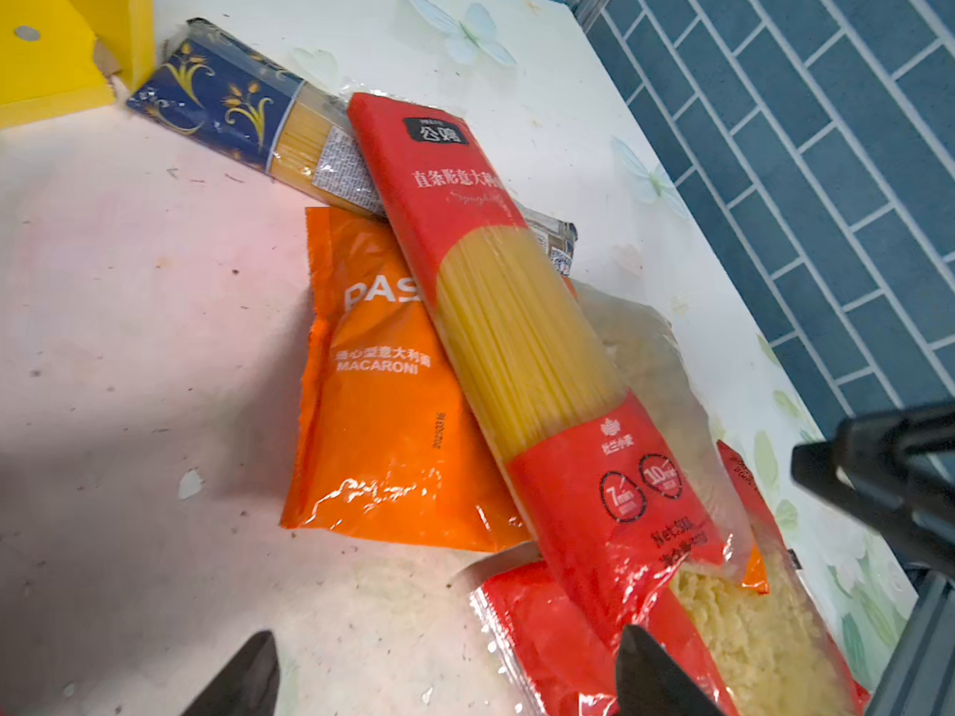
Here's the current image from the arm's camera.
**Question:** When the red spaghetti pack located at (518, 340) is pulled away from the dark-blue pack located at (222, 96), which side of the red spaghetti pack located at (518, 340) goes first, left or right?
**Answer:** right

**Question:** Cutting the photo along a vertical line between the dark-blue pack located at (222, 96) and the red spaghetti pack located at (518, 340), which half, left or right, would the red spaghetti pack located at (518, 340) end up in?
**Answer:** right

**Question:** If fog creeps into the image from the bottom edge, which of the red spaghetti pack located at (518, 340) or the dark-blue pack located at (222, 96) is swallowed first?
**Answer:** the red spaghetti pack

